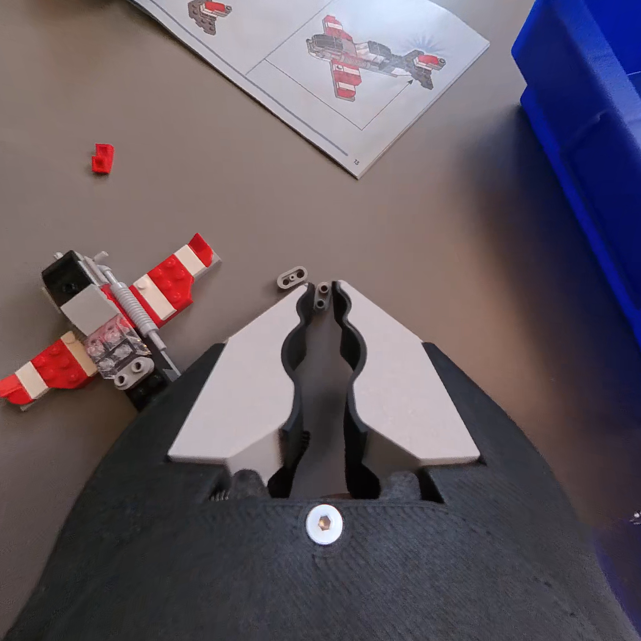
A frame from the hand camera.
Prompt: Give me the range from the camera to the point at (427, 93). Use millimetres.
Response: 177 millimetres

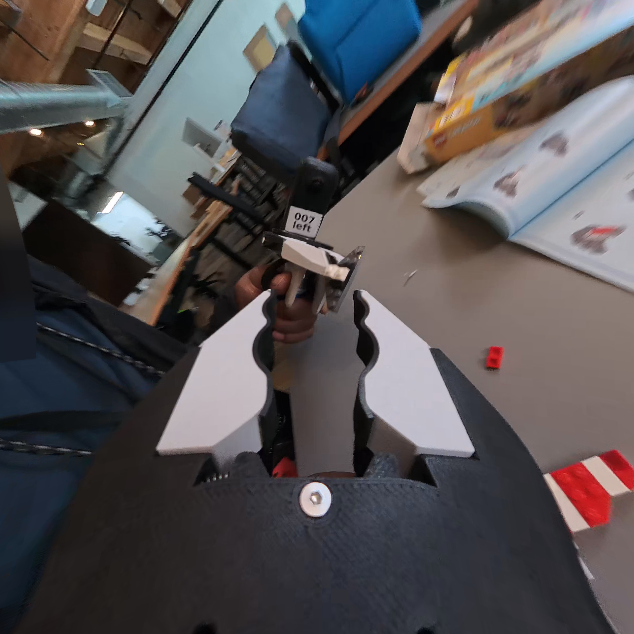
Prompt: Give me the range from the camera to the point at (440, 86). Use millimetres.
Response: 381 millimetres

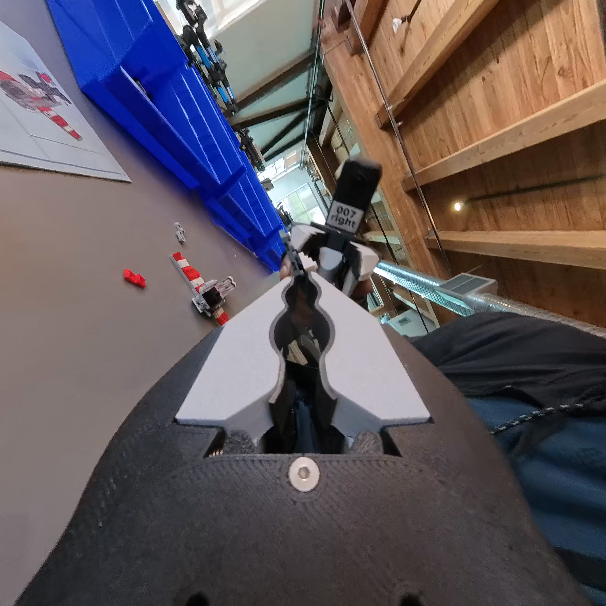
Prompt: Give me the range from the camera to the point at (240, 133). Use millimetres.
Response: 3803 millimetres

